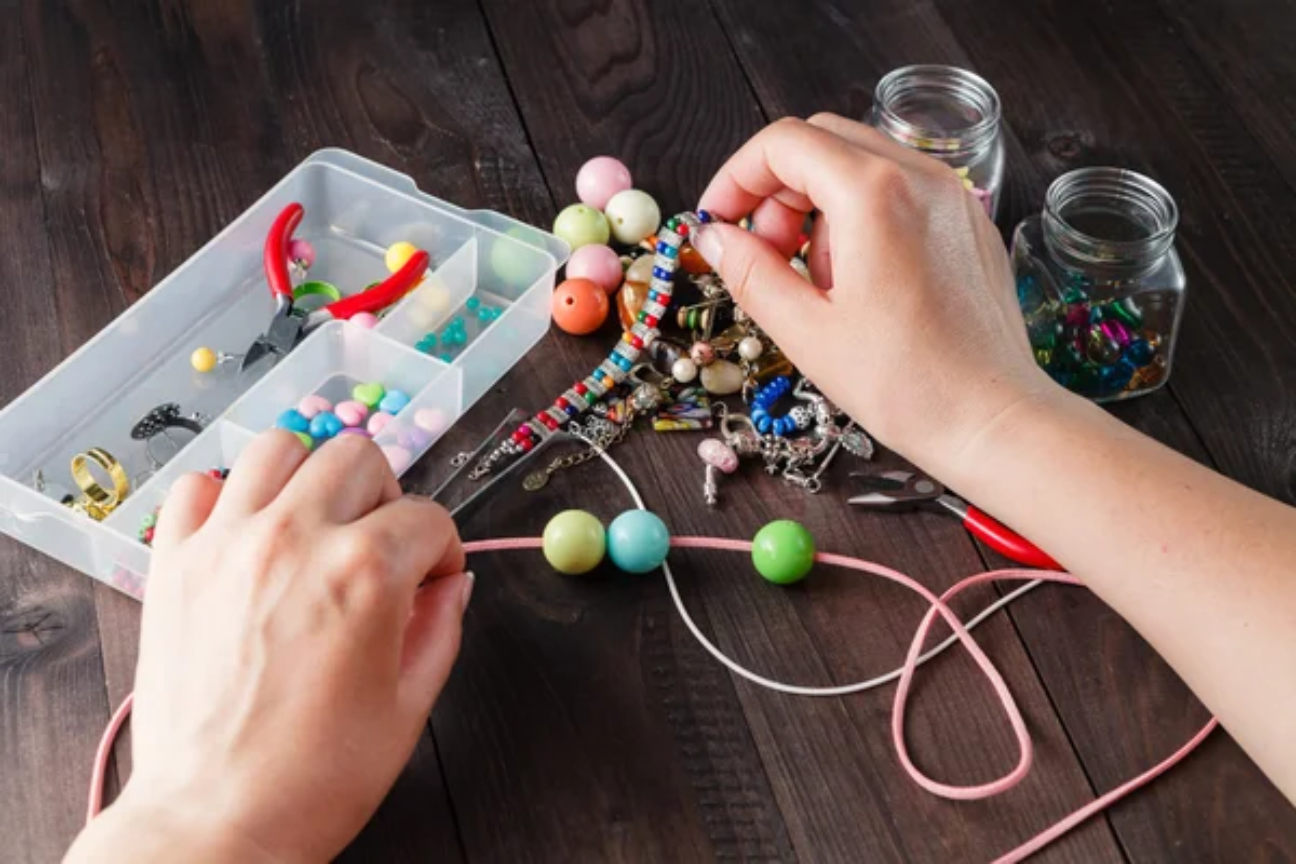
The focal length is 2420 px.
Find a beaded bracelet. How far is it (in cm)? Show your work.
Location: (614, 359)
Edges: (478, 478), (709, 214)
Size in the image = √((709 − 478)² + (478 − 214)²) = 351 px
Actual size ≈ 12.0 cm
Depth = focal length × actual size / size in the image = 2420 × 12.0 / 351 = 82.7 cm
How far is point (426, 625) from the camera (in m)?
0.710
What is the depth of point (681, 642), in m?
0.759
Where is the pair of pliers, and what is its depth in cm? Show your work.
Location: (953, 504)
Edges: (854, 474), (1061, 567)
Size in the image = √((1061 − 854)² + (567 − 474)²) = 227 px
Actual size ≈ 7.5 cm
Depth = focal length × actual size / size in the image = 2420 × 7.5 / 227 = 80.0 cm
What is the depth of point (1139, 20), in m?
1.010
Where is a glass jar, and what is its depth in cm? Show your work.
Location: (1102, 284)
Edges: (1096, 169), (1109, 400)
Size in the image = √((1109 − 1096)² + (400 − 169)²) = 231 px
Actual size ≈ 8.0 cm
Depth = focal length × actual size / size in the image = 2420 × 8.0 / 231 = 83.8 cm
